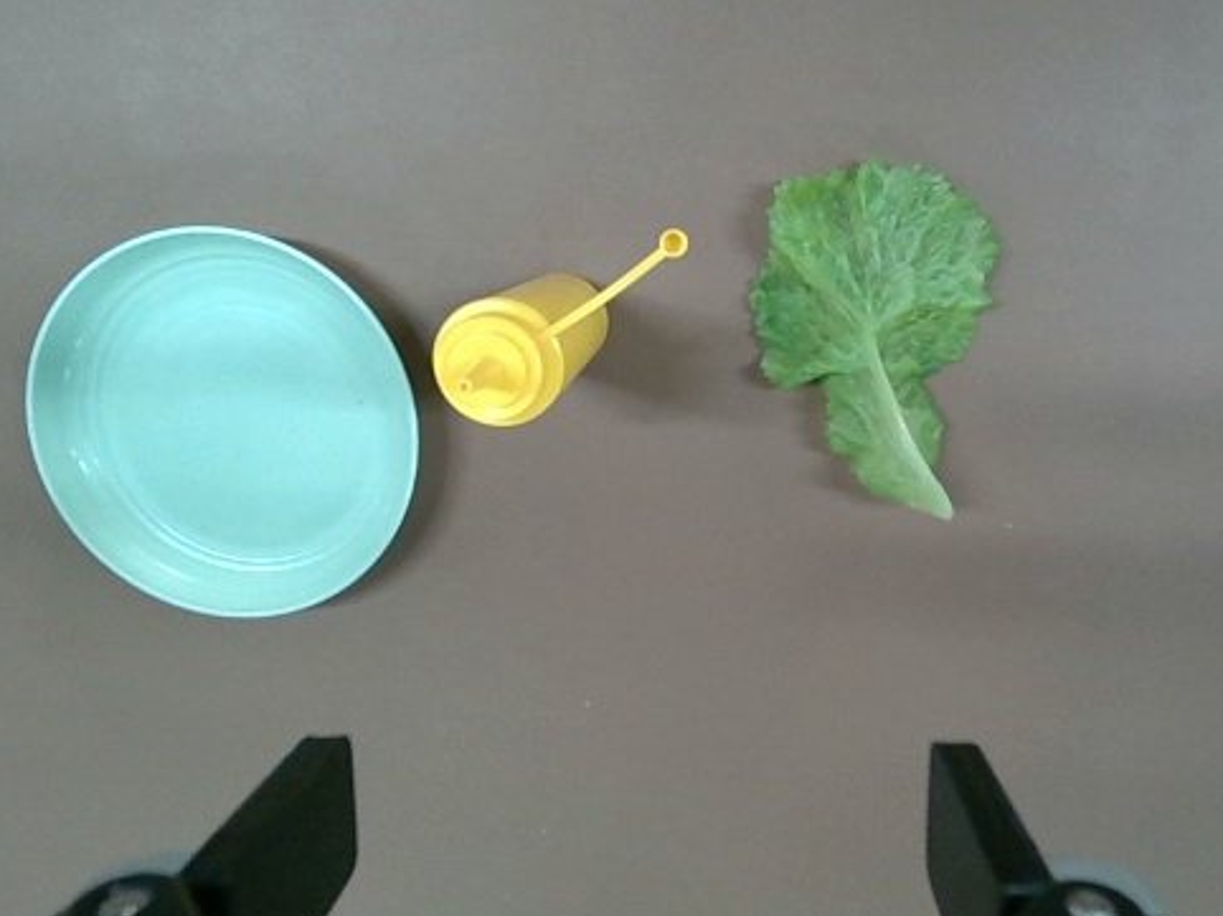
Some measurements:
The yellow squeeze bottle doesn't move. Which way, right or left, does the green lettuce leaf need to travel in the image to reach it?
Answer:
left
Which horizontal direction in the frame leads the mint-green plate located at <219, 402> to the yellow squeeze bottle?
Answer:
right
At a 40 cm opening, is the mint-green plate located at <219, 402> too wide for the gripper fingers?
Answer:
No.
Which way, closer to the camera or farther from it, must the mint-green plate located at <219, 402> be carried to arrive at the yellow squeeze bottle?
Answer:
closer
